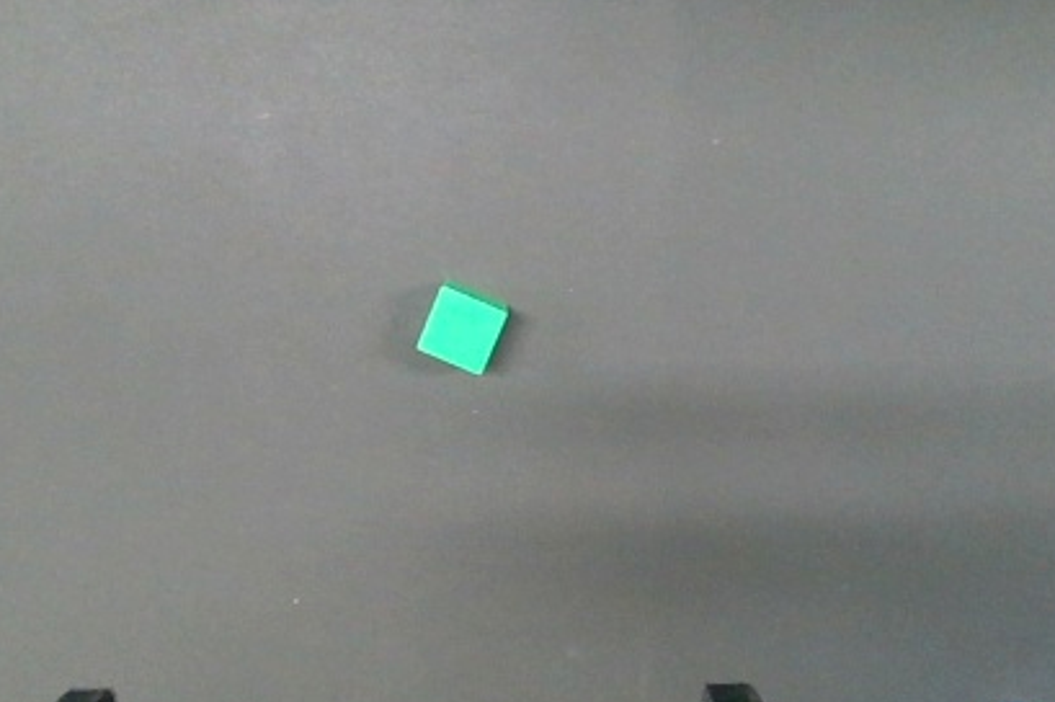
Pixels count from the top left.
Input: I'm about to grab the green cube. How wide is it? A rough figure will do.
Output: 39 mm
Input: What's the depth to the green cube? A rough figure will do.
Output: 517 mm
